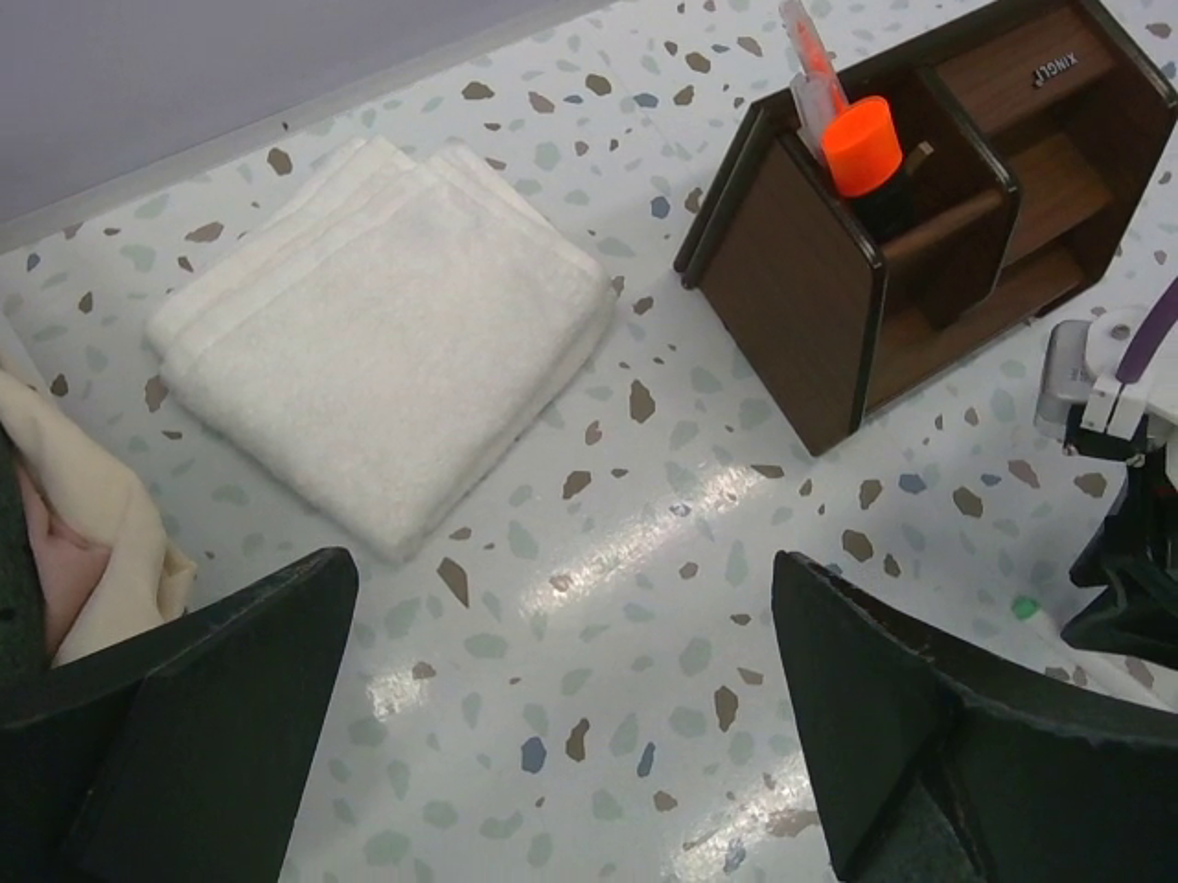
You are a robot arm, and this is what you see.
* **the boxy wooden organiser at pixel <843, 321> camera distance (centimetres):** 31
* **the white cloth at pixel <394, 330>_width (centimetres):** 20
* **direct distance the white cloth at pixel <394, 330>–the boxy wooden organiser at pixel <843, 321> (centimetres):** 22
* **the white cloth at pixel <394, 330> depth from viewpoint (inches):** 14
